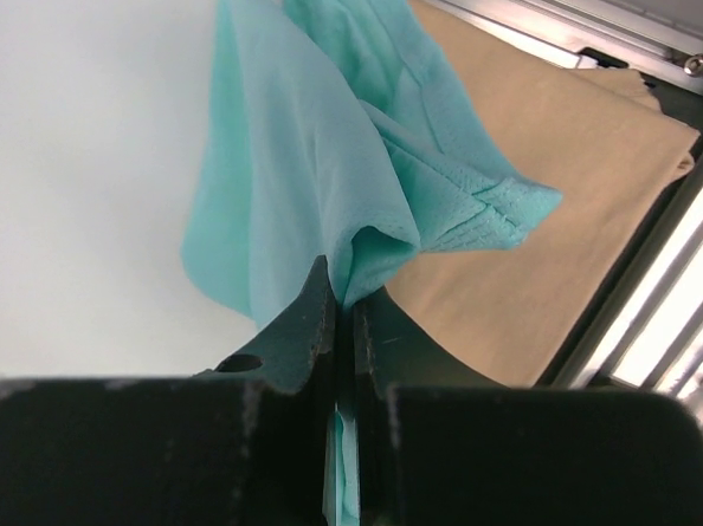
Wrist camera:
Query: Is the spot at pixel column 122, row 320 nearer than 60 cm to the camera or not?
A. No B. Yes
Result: B
